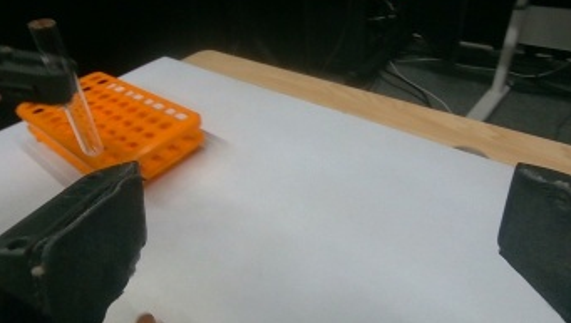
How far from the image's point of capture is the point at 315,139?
0.431 m

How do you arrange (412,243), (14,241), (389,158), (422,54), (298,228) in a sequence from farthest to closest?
(422,54)
(389,158)
(298,228)
(412,243)
(14,241)

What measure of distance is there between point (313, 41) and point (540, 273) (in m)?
1.652

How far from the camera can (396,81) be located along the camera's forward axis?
6.013 feet

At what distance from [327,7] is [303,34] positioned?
0.526ft

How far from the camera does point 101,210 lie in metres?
0.069

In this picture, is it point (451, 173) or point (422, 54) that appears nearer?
point (451, 173)

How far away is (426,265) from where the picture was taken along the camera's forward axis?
28.9 cm

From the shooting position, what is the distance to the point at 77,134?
253mm

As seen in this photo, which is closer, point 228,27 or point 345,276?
point 345,276

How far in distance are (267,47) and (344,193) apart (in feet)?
4.864

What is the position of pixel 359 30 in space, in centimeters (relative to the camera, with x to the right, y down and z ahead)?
(33.0, -58.6, 161.8)

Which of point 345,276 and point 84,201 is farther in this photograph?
point 345,276

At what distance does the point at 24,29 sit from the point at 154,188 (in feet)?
2.840

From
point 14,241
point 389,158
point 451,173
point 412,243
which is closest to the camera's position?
point 14,241

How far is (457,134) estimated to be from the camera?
0.445 metres

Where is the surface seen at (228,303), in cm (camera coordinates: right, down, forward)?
(-4.4, 10.9, 27.9)

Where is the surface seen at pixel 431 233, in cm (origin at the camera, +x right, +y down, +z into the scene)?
(12.5, 6.2, 31.2)

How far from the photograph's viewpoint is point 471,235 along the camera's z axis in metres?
0.306

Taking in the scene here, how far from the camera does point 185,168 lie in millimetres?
412

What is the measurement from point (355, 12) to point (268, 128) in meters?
1.281

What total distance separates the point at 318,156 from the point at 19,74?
278mm

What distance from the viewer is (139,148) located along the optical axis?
369 mm
